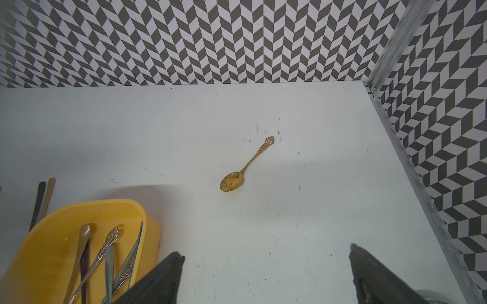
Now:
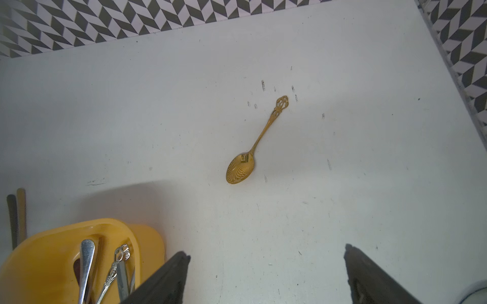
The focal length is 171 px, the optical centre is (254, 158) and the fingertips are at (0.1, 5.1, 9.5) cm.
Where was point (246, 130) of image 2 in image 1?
[240, 156]
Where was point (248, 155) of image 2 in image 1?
[239, 173]
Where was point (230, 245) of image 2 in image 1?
[215, 241]
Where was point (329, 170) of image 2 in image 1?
[299, 191]
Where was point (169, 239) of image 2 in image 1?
[165, 231]
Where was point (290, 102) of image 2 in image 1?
[275, 141]
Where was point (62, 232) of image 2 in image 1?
[85, 205]
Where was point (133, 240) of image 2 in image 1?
[144, 218]
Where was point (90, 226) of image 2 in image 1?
[109, 203]
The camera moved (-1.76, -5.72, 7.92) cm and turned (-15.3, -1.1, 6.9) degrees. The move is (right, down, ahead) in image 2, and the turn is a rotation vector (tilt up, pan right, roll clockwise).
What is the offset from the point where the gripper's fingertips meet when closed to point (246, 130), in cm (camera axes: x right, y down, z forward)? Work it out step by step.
Match in image 1: (240, 156)
Lens distortion: small, but non-square pixels can throw off triangulation
Estimated depth ≈ 29.0 cm
Right of the camera ≈ -1.4 cm
Down from the camera ≈ -4.5 cm
From the fingertips = (right, down, depth) - fingertips = (-1.4, -4.5, 29.0) - (0.1, 5.1, 9.5) = (-1.5, -9.6, 19.5) cm
Between the fingers? no
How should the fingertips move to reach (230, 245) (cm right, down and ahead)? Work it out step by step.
Match in image 1: (215, 241)
Lens distortion: small
Without the rotation = (215, 241) rotated by (15.3, 1.1, -6.9) degrees = (228, 193)
Parallax in y = 193 - 245 = -52 px
Pixels from centre = 193 - 158 = 35 px
Depth = (focal length × move down - pixels from centre × move ahead) / parallax = (171 × (-5.72) - 35 × 7.92) / (-52) = (-978.12 - 277.2) / (-52) = -1255.32 / (-52) = 24.1 cm
Right of the camera ≈ -3.5 cm
Down from the camera ≈ 11.5 cm
From the fingertips = (right, down, depth) - fingertips = (-3.5, 11.5, 24.1) - (0.1, 5.1, 9.5) = (-3.6, 6.4, 14.6) cm
Between the fingers? no
